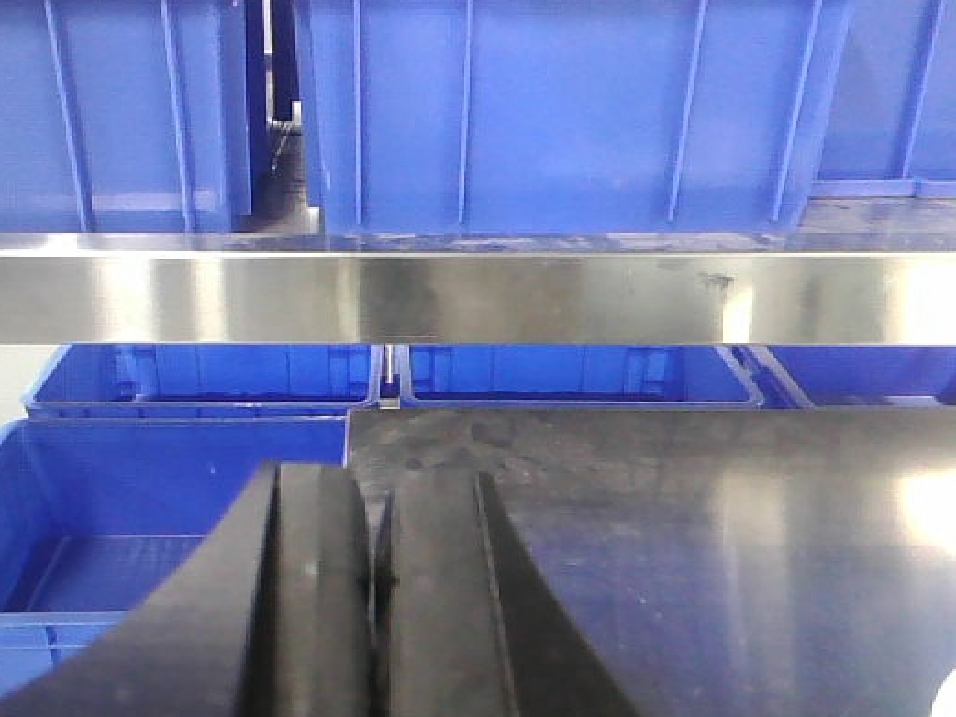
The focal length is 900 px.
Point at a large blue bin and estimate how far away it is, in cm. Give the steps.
Location: (490, 90)
Opposite edges: (301, 84), (833, 84)
Span in the image = 833 - 301 = 532 px
Physical span ~ 32.8 cm
Distance = focal length * physical span / span in the image = 900 * 32.8 / 532 = 55.5 cm
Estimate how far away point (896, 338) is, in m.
0.549
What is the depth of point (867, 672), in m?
0.382
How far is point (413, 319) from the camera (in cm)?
55.1
